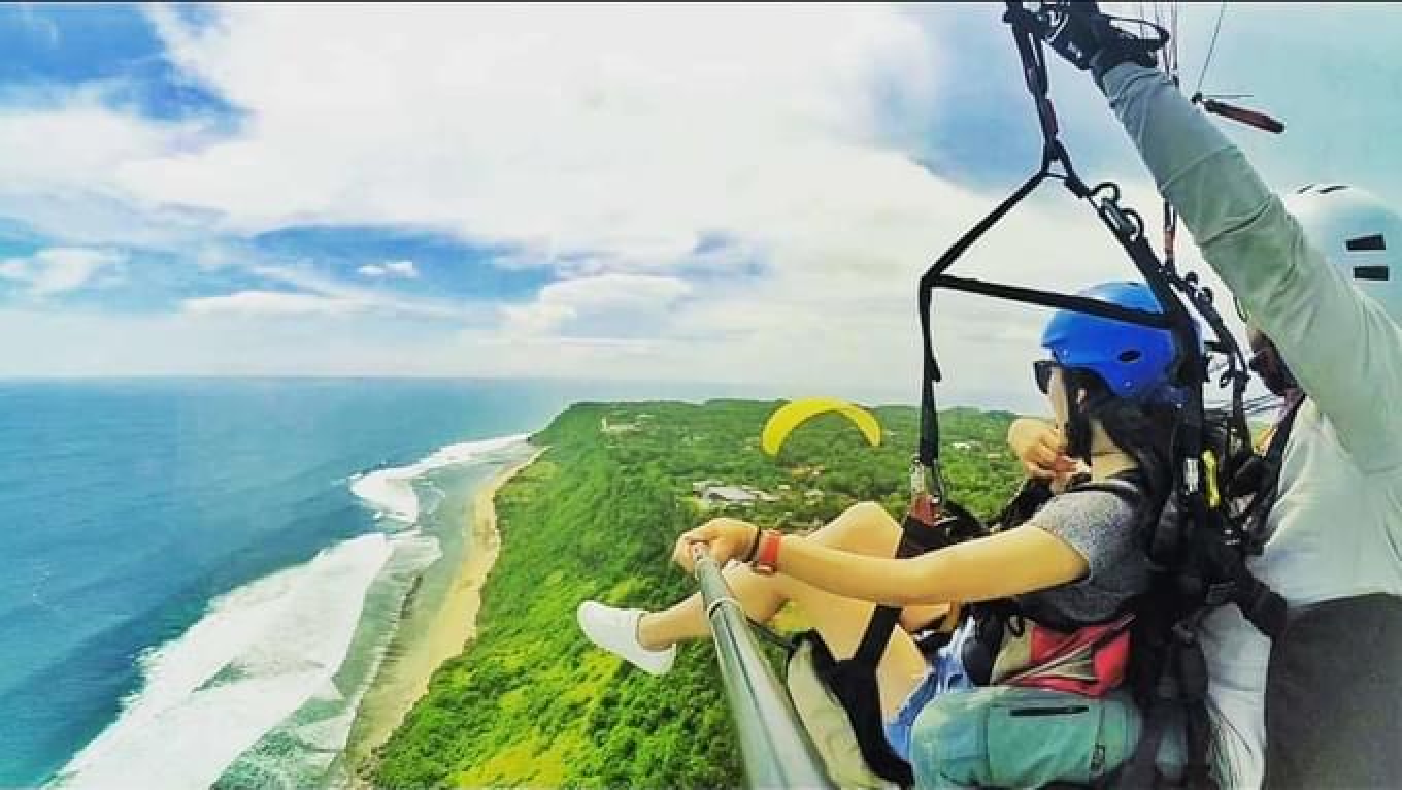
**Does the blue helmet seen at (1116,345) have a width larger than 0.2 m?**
Yes.

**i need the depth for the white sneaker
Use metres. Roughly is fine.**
3.5 m.

